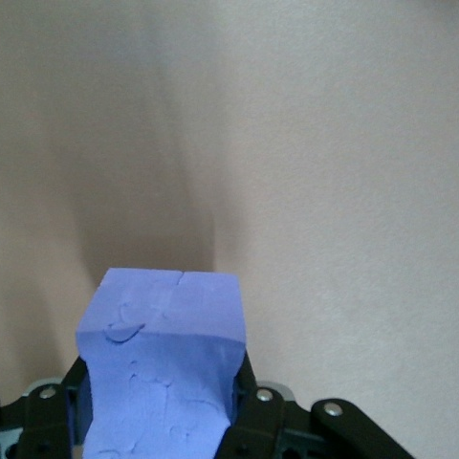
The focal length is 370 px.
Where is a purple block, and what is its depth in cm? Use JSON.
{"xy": [162, 334], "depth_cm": 12.3}
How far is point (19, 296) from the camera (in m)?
0.23
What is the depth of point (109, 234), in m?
0.22
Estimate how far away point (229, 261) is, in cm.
21.1
